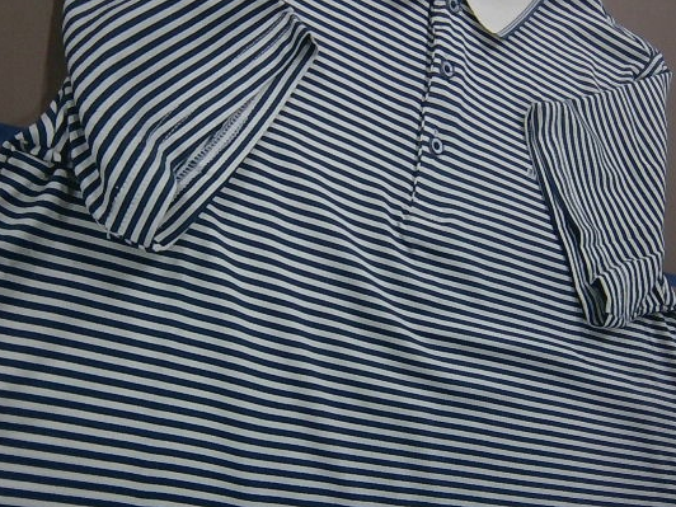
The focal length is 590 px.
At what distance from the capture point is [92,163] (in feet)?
0.835

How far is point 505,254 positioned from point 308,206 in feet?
0.460

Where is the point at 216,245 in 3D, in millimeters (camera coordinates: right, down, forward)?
(-59, -4, 284)

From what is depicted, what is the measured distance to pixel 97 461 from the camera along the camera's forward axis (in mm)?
244

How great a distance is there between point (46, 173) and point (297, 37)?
14.7 centimetres

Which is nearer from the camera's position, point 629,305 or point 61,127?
point 61,127

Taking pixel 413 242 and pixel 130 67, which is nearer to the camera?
pixel 130 67

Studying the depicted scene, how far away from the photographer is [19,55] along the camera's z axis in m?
0.258

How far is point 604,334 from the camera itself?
412 millimetres

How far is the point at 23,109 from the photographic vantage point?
0.836 feet

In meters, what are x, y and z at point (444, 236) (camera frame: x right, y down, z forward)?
(0.063, -0.010, 0.352)

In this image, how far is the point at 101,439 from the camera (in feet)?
0.807

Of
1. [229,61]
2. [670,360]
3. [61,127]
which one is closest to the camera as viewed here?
[61,127]

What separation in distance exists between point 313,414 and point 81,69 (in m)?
0.194

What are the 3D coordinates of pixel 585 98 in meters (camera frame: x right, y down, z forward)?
(0.179, -0.113, 0.437)

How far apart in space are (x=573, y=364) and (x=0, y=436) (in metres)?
0.328

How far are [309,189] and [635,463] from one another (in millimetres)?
294

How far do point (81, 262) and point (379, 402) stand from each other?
164mm

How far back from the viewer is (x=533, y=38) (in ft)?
1.397

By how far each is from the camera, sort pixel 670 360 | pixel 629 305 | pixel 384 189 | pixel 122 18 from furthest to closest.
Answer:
pixel 670 360 → pixel 629 305 → pixel 384 189 → pixel 122 18

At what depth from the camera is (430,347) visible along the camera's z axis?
1.098ft

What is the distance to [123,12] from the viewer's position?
27.9 cm

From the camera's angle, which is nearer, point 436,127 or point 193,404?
point 193,404
